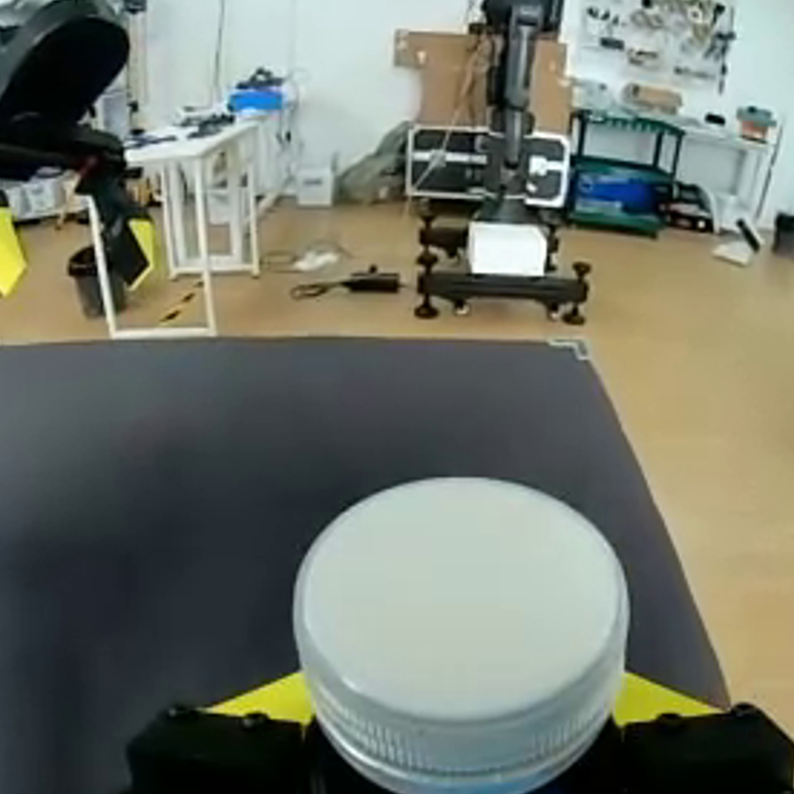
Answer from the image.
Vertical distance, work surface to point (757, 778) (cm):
20.2
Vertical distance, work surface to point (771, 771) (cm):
20.3
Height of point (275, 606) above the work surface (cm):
0.0
